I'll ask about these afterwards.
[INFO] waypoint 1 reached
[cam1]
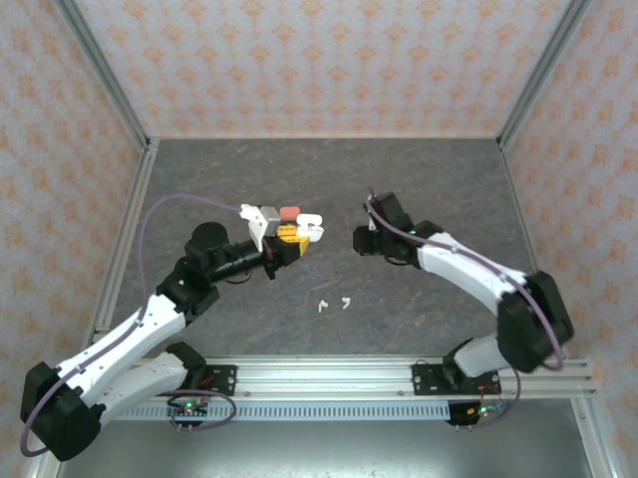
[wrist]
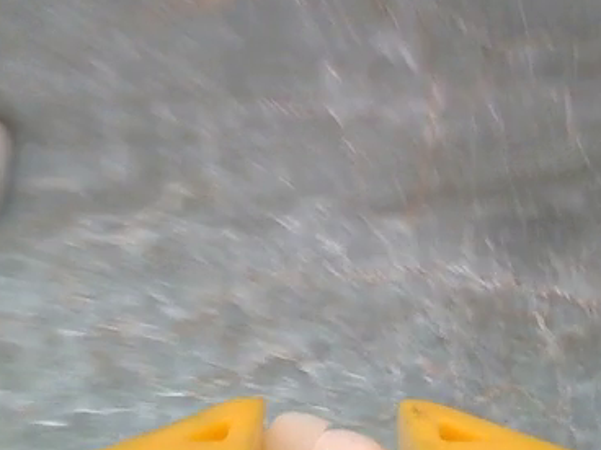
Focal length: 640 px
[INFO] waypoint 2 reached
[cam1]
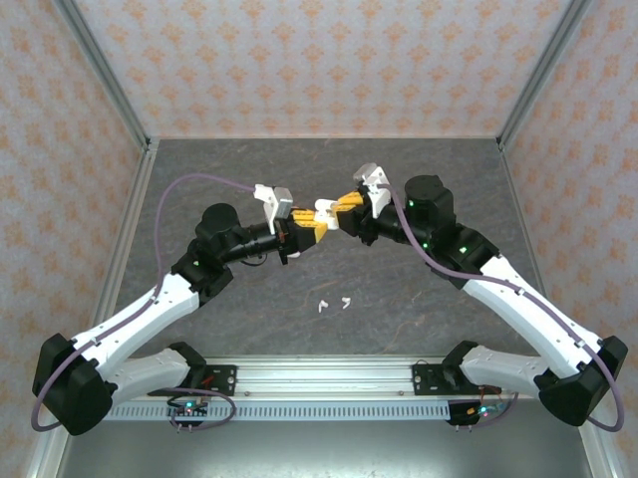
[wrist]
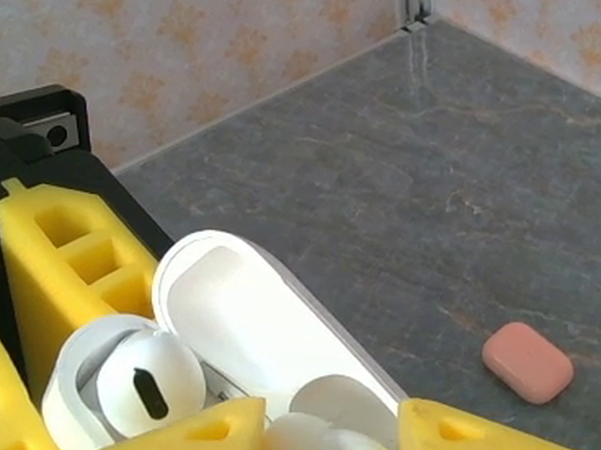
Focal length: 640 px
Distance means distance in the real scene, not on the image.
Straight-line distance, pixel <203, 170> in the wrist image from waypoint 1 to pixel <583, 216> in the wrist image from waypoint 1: 5 inches.
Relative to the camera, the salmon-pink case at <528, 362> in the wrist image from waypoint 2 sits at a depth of 17 inches.
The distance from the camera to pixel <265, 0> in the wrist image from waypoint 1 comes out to 8 inches.
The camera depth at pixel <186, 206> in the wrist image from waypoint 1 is 8 inches.
